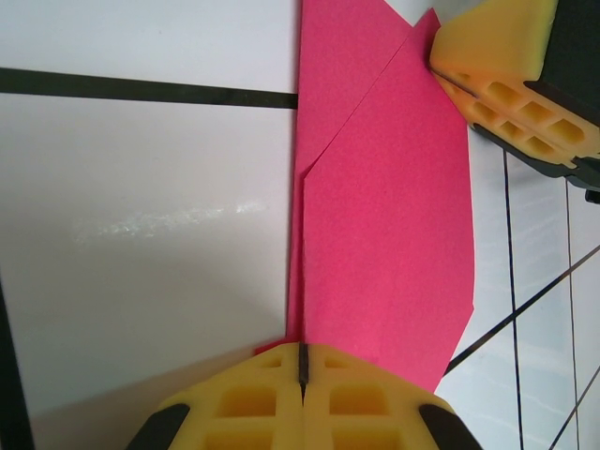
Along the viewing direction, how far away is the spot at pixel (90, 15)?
I'd estimate 66mm.
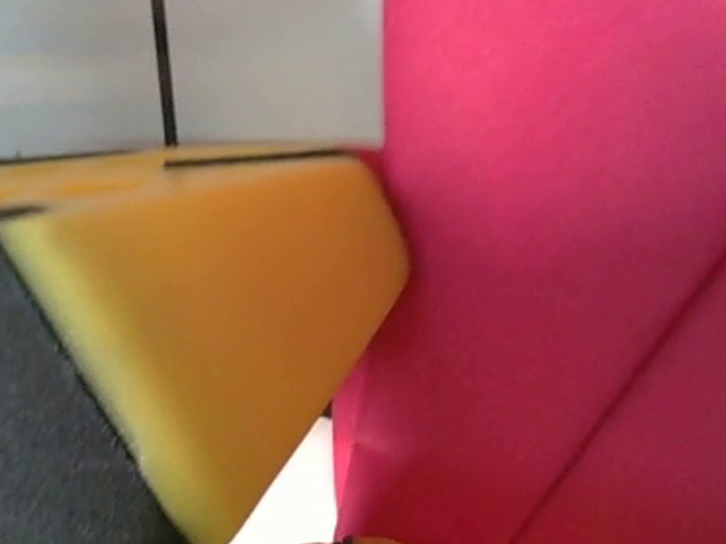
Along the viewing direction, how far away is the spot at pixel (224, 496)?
I'd estimate 67mm.
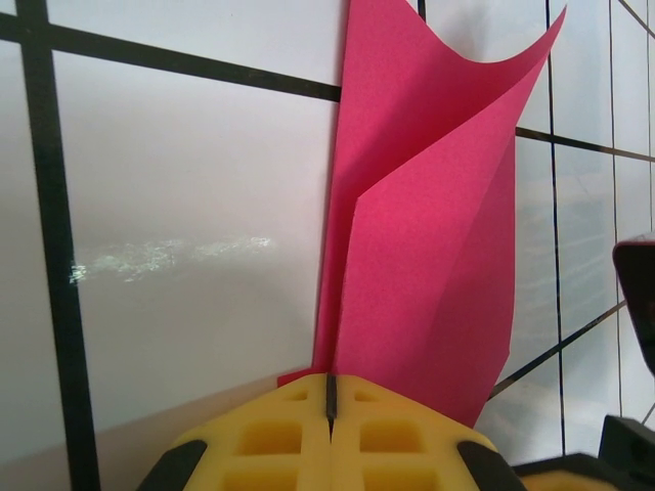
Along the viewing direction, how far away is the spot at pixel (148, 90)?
I'd estimate 72mm.
